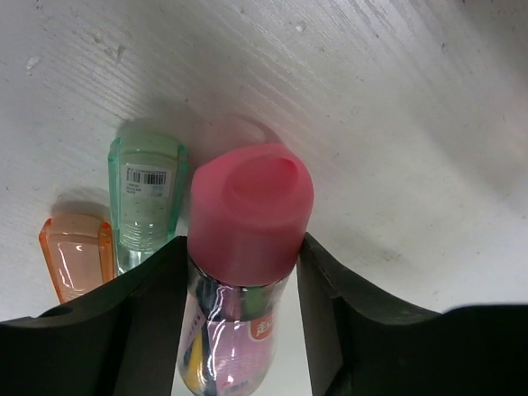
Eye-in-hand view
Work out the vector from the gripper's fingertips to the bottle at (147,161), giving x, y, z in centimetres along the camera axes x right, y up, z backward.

-3.2, 3.1, 2.8

